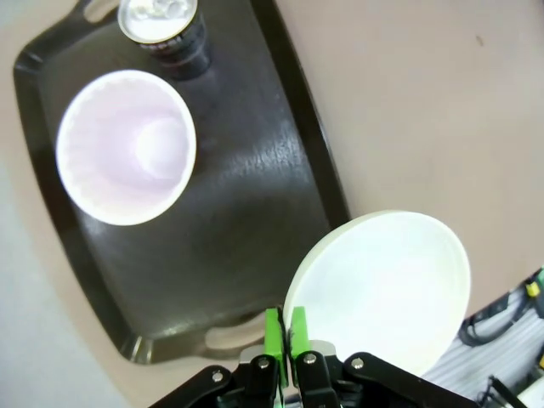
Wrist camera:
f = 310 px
<question>How far is the spot at (433, 99) from where the picture was taken? Roughly is fine.</question>
<answer>About 29 centimeters from the camera.</answer>
<question>At what distance from the camera does the spot at (204, 297) appear? Roughly is fine.</question>
<answer>About 31 centimeters from the camera.</answer>
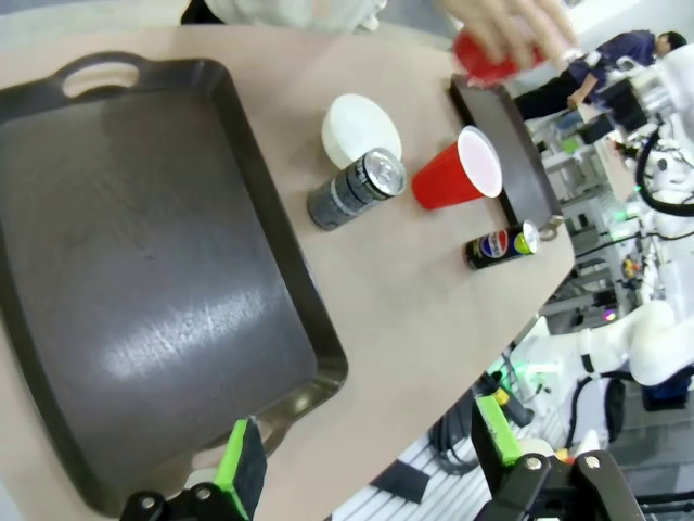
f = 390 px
<question>How far is the spot at (175, 284) from where the picture was taken? Roughly is fine.</question>
<answer>About 33 centimeters from the camera.</answer>
<question>At what distance from the camera does the spot at (56, 215) appear? Roughly is fine.</question>
<answer>About 27 centimeters from the camera.</answer>
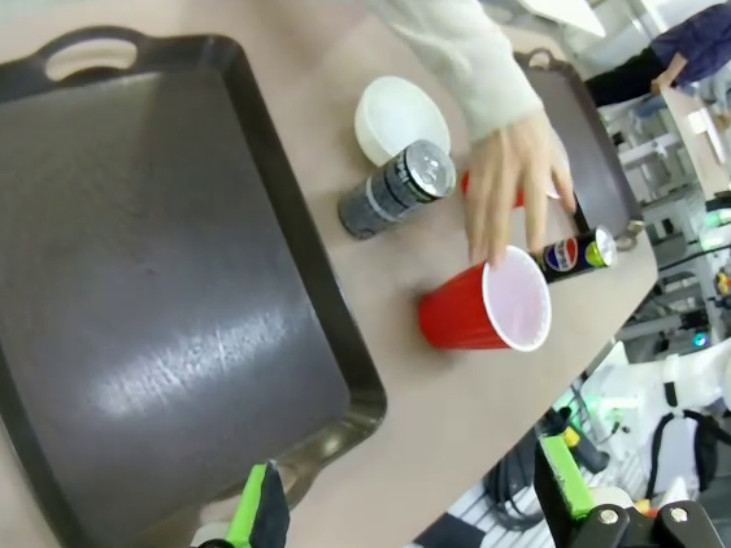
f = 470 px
<question>How far is the spot at (681, 59) from where the picture was taken? Roughly is fine.</question>
<answer>About 178 centimeters from the camera.</answer>
<question>At what distance from the camera does the spot at (487, 262) appear? Roughly is fine.</question>
<answer>About 41 centimeters from the camera.</answer>
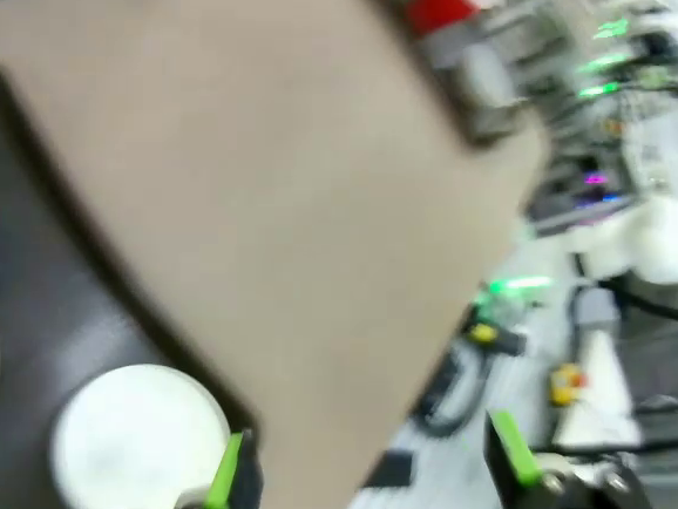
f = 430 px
<question>How far is the spot at (585, 137) from where the picture was taken? Roughly is fine.</question>
<answer>About 214 centimeters from the camera.</answer>
<question>At what distance from the camera does the spot at (272, 385) appear? Roughly is fine.</question>
<answer>About 35 centimeters from the camera.</answer>
